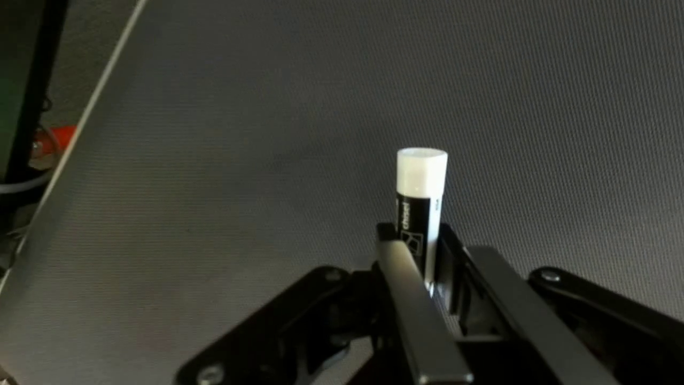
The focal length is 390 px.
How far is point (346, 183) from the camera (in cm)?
19.1
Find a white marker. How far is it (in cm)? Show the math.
Location: (421, 162)
Endpoints: (396, 212), (439, 217)
Apparent size = √((439 - 396)² + (217 - 212)²) = 43 px
Actual size ≈ 1.6 cm
Depth = focal length × actual size / apparent size = 390 × 1.6 / 43 = 14.5 cm
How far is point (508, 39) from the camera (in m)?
0.167
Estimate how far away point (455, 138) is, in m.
0.181
